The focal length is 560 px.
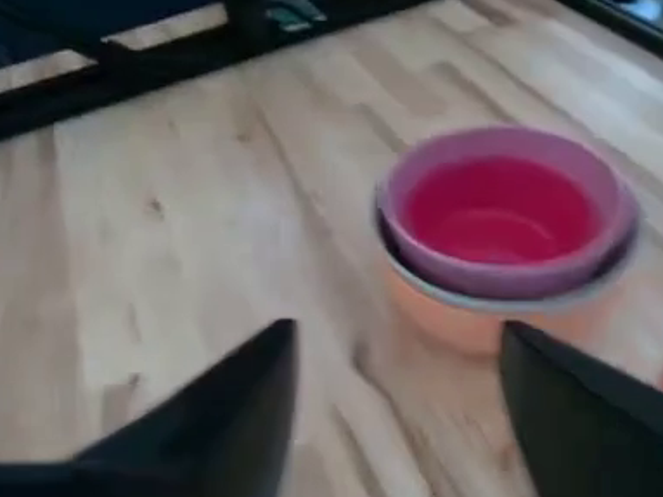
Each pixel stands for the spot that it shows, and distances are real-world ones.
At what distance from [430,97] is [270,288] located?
28.7 centimetres

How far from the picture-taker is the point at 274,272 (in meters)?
0.456

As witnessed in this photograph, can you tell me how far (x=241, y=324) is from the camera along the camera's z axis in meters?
0.425

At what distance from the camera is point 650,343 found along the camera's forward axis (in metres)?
0.366

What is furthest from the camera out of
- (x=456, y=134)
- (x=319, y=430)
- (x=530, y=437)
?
(x=456, y=134)

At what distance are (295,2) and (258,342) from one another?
70.1 cm

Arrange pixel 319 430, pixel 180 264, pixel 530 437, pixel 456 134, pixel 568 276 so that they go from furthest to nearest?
pixel 180 264 → pixel 456 134 → pixel 319 430 → pixel 568 276 → pixel 530 437

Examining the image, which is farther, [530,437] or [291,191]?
[291,191]

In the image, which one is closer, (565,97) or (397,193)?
(397,193)

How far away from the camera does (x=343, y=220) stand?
0.485m

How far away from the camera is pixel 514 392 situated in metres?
0.096

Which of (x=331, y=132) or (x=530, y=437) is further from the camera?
(x=331, y=132)

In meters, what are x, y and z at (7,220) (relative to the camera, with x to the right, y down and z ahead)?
(-0.311, -0.027, 0.547)

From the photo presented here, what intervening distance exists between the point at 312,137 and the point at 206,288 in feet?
0.669

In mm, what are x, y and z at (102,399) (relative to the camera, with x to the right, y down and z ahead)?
(-160, 106, 396)

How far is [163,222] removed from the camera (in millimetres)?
516

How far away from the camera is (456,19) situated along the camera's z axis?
70.4cm

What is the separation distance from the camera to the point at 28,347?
43.7cm

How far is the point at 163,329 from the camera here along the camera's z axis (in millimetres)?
431

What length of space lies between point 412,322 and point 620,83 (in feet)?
1.192

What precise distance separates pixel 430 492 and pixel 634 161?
1.129 ft

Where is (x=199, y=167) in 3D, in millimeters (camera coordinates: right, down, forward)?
(-130, -81, 564)

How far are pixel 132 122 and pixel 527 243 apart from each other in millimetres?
454
